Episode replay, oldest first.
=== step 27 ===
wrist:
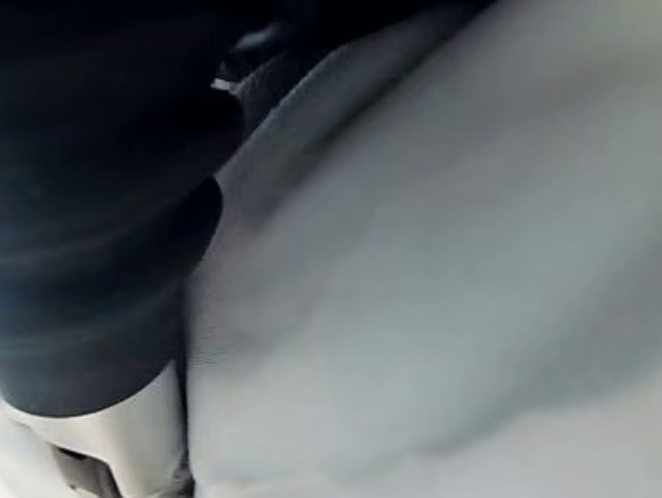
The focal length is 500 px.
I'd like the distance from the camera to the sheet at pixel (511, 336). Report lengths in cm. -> 8.0
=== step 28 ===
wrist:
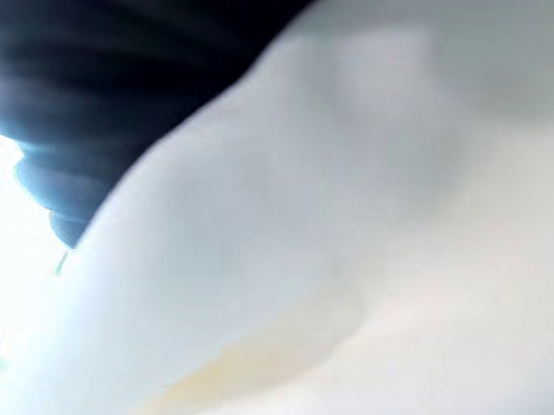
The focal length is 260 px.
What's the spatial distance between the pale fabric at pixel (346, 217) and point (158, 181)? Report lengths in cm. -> 3.7
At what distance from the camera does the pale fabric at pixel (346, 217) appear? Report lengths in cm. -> 5.0
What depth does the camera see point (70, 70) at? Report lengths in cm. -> 6.2
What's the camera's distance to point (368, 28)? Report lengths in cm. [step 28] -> 4.9
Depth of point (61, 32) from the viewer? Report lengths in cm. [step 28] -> 5.6
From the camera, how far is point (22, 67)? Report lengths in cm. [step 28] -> 6.1
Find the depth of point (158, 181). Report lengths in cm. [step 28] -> 5.1
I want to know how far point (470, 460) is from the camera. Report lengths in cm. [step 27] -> 8.2
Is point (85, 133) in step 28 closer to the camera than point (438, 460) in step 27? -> yes
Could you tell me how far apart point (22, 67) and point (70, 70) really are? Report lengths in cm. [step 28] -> 1.2
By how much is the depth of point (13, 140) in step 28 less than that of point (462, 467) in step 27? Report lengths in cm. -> 2.2
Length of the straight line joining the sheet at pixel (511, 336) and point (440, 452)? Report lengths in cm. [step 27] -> 2.2
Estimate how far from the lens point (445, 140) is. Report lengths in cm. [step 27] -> 8.0
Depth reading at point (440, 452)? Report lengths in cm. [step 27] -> 8.3
